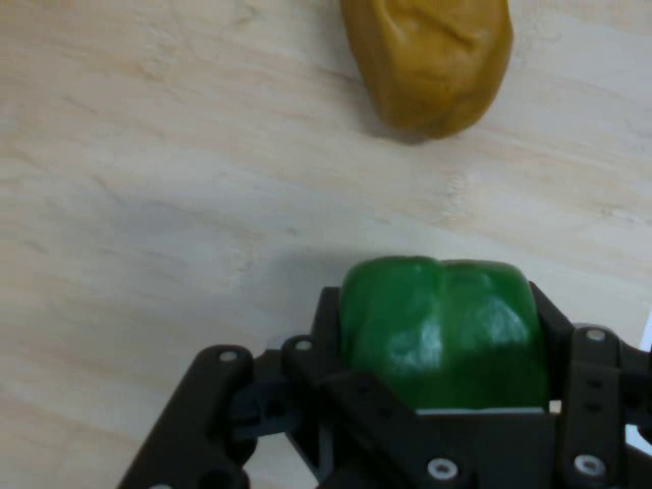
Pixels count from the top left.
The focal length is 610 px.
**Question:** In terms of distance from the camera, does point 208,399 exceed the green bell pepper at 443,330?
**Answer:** no

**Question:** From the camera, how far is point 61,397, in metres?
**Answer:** Somewhere near 0.256 m.

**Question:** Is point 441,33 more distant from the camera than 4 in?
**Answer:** yes

